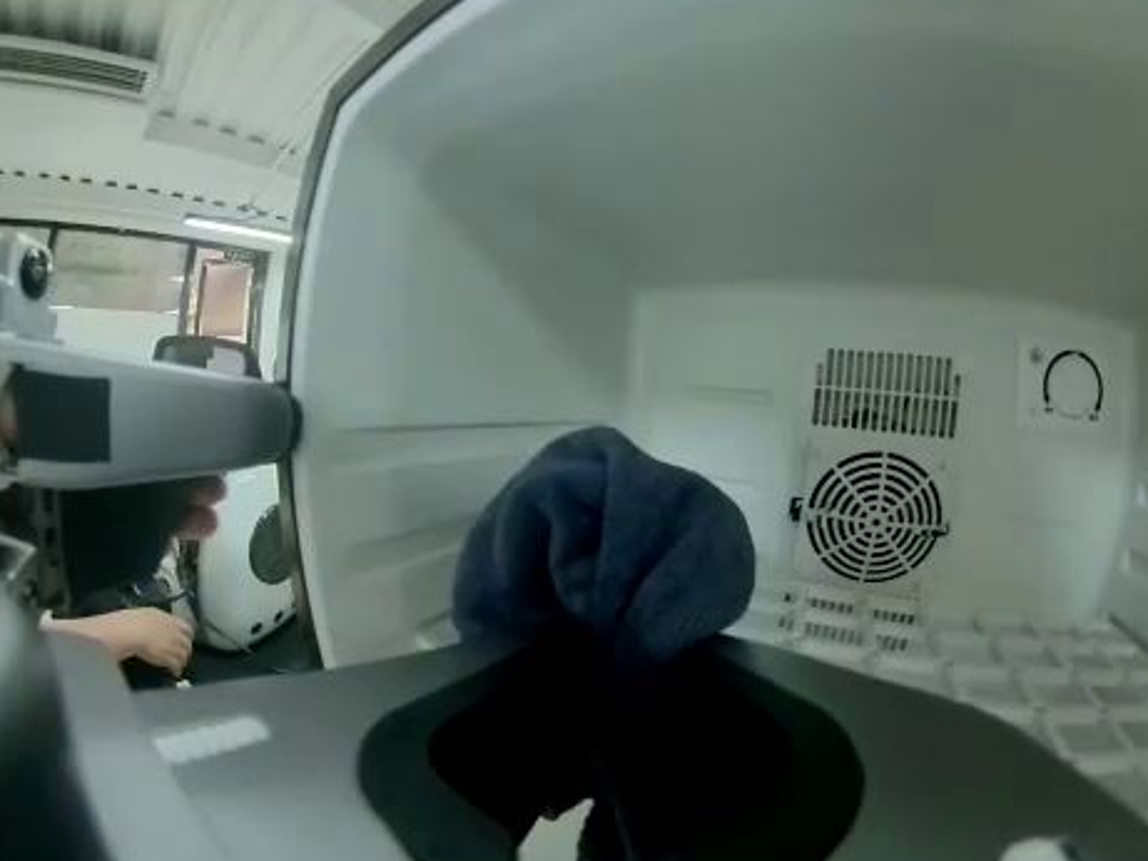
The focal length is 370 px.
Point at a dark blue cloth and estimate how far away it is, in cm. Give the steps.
Position in the image: (623, 548)
Opposite edges: (590, 638), (636, 447)
Size in pixels = √((636 − 590)² + (638 − 447)²) = 196 px
Actual size ≈ 5.4 cm
Distance = focal length × actual size / size in pixels = 370 × 5.4 / 196 = 10.2 cm
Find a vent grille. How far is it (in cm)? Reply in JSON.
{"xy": [890, 391], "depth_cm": 19.6}
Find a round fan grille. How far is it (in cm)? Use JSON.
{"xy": [872, 516], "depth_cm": 19.3}
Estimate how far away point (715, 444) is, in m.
0.247
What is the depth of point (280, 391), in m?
0.092
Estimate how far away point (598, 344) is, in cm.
23.1
